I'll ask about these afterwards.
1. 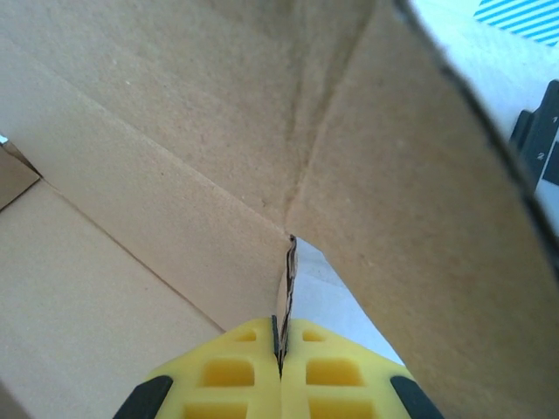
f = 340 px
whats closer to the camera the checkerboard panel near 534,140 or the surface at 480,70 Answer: checkerboard panel near 534,140
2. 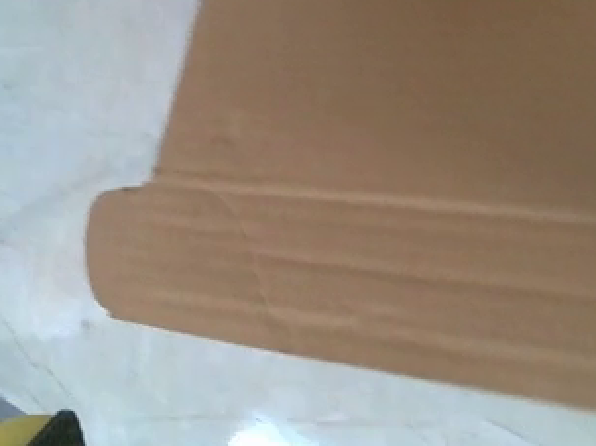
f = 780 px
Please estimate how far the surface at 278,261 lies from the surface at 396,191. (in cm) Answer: 6.0
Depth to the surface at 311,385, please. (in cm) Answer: 32.3
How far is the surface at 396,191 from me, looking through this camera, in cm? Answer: 31.3
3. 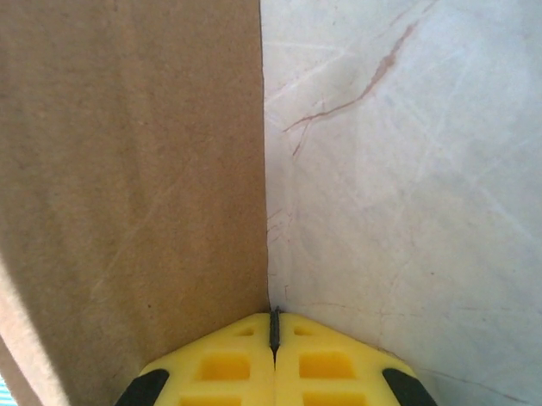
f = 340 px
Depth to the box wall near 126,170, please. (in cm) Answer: 5.6
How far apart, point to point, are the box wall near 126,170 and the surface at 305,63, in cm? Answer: 3.7
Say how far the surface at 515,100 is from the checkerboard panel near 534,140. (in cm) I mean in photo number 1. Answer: 8.8
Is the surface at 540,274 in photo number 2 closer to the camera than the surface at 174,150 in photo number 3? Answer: No.
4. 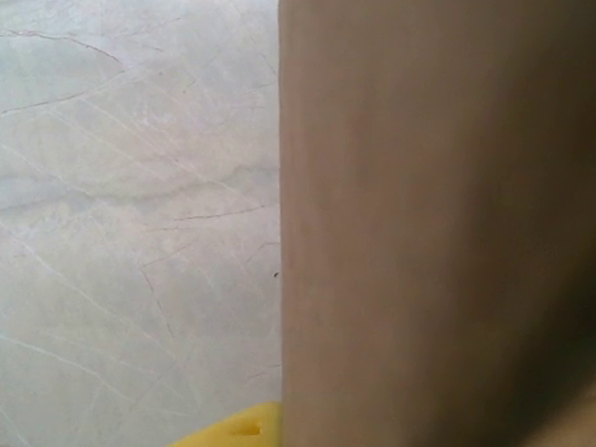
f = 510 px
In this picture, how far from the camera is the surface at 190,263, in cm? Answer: 17.2
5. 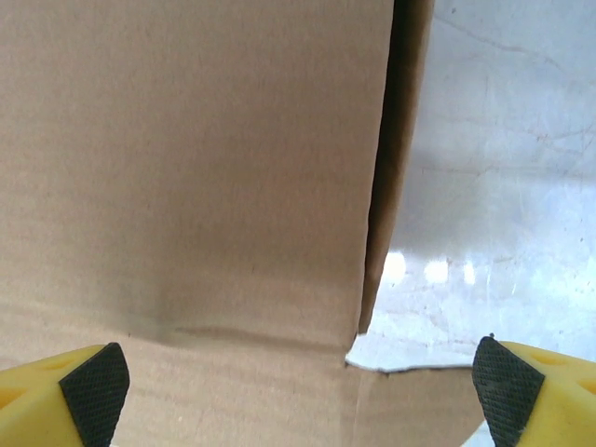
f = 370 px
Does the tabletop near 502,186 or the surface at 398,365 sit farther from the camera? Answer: surface at 398,365
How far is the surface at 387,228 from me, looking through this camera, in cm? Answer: 15.4
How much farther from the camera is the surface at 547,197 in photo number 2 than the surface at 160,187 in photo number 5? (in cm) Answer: 12.6
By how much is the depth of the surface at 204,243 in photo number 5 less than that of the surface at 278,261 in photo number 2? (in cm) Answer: 17.2
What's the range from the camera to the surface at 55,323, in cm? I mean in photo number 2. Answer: 38.9
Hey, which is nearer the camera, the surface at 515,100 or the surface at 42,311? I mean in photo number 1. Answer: surface at 42,311
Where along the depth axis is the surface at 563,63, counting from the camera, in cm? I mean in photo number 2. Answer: 28.5
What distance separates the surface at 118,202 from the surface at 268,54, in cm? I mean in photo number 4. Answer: 8.9
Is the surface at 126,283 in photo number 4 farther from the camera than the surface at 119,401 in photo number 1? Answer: No.
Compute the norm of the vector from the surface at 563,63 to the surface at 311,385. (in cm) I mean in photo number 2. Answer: 16.3
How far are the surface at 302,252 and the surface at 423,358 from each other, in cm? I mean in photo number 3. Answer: 3.2
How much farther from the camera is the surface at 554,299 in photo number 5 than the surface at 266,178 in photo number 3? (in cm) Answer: 7.2
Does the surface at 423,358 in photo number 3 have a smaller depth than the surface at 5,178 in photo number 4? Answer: Yes.
